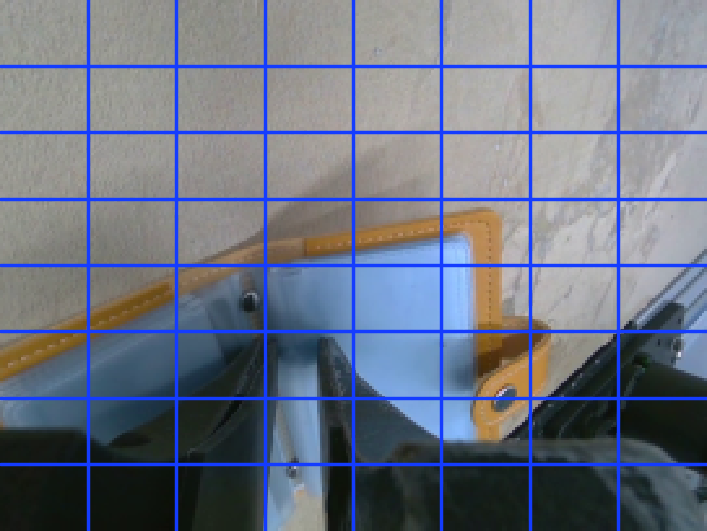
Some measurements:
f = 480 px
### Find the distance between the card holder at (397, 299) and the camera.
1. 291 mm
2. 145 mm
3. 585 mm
2. 145 mm

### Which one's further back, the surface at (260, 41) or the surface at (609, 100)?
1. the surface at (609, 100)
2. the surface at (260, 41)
1. the surface at (609, 100)

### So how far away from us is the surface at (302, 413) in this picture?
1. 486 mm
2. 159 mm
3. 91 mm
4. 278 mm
2. 159 mm

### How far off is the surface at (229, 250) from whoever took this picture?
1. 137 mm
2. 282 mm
1. 137 mm

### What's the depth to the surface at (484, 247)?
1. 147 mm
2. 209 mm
1. 147 mm

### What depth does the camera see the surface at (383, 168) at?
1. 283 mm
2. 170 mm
2. 170 mm

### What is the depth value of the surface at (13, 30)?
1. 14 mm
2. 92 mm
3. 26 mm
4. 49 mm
2. 92 mm

